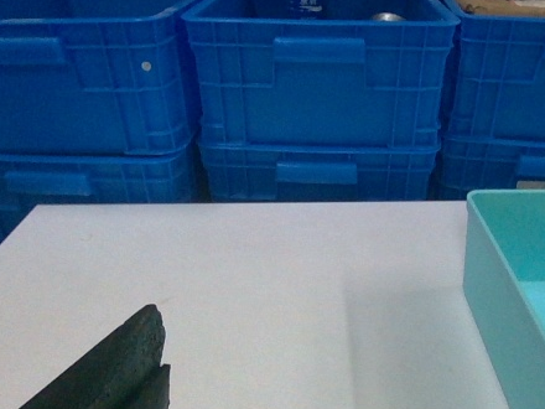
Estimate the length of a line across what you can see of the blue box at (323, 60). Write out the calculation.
Real size ≈ 28.6 cm
Edge pixels: (196, 60), (445, 60)
Size in pixels = 445 − 196 = 249 px
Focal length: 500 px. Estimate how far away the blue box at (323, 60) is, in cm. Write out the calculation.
Depth = focal length × real size ÷ size in pixels = 500 × 28.6 ÷ 249 = 57.4 cm
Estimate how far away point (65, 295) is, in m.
0.470
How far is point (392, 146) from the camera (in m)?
0.629
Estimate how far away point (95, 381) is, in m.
0.079
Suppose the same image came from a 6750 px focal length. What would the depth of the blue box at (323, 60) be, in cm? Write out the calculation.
Depth = focal length × real size ÷ size in pixels = 6750 × 28.6 ÷ 249 = 775.3 cm
